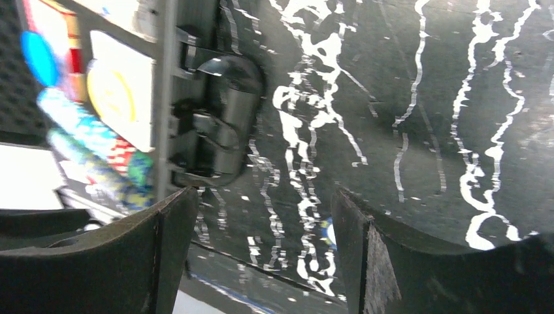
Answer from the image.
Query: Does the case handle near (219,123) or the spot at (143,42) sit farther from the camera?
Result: The case handle near (219,123) is the more distant one.
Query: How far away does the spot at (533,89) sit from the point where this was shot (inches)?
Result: Estimated at 5.8 in.
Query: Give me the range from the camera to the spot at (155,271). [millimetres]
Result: The spot at (155,271) sits about 97 mm away.
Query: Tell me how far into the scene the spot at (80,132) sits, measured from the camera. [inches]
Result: The depth is 12.0 in.
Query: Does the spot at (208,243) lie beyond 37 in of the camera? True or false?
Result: false
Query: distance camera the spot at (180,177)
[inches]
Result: The depth is 10.9 in.
